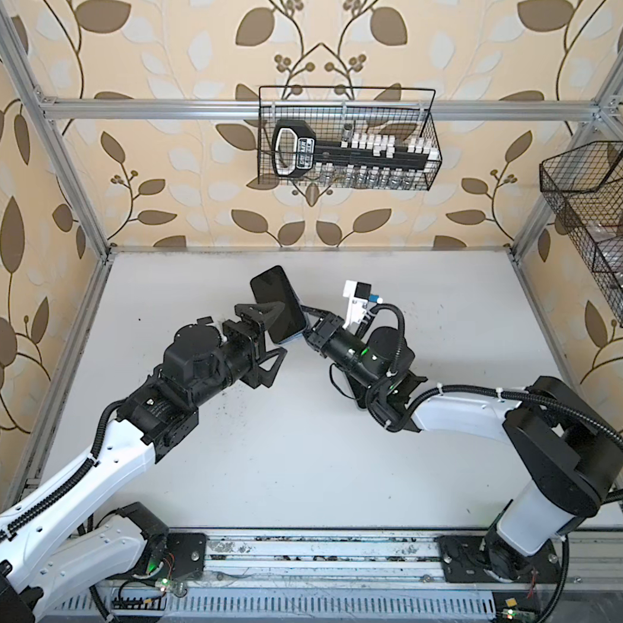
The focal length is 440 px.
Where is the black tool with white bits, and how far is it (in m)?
(361, 158), 0.839 m
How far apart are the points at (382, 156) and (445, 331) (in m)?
0.47
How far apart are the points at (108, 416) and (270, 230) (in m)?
0.78
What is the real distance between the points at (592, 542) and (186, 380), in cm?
78.9
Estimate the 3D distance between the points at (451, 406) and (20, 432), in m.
0.85
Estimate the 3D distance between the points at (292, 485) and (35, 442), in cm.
56.3
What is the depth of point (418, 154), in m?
0.84
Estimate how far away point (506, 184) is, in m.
1.09
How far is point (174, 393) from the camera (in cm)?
57.8
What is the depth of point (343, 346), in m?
0.72
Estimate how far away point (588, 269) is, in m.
0.77
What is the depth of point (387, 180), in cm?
89.5
